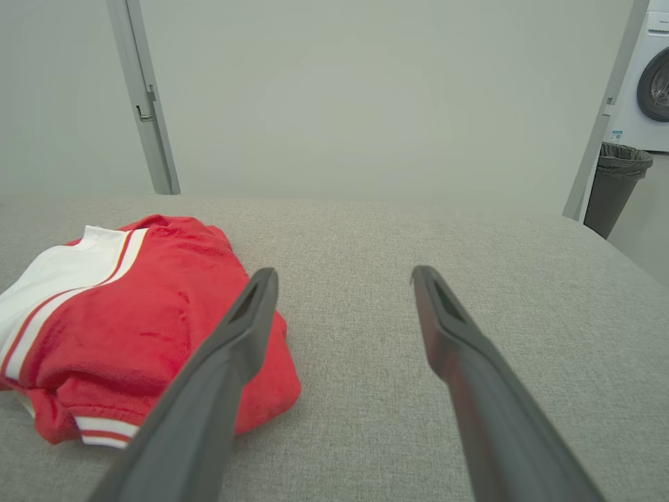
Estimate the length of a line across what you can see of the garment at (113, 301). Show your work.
Physical span ≈ 17.2 cm
Opposite edges: (28, 397), (188, 217)
Span in the image = √((188 - 28)² + (397 - 217)²) = 241 px
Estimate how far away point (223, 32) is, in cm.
66.8
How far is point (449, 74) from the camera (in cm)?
66.1
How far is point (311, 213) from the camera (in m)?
0.450
